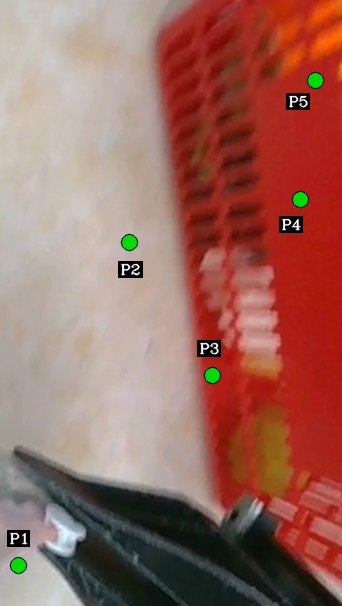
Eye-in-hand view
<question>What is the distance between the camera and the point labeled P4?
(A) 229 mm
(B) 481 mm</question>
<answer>B</answer>
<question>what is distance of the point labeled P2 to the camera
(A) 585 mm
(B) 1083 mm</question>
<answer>A</answer>
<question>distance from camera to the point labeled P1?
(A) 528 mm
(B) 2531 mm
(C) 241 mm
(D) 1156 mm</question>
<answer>A</answer>
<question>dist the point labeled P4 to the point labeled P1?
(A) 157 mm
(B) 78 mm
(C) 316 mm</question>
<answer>C</answer>
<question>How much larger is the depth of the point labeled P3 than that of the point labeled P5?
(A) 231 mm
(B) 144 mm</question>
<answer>B</answer>
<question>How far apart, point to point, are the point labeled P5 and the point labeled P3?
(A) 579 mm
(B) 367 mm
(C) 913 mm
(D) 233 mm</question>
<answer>D</answer>
